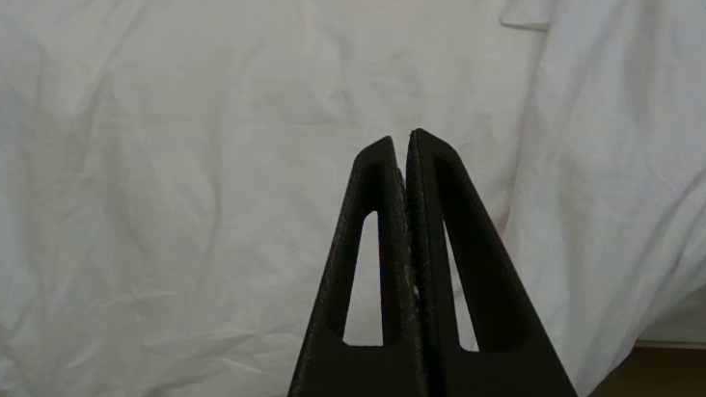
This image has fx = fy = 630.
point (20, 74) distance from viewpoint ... 0.488 meters.
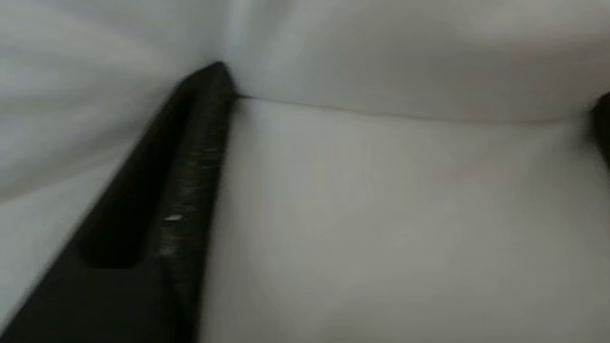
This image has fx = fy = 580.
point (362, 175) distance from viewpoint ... 0.108 meters.
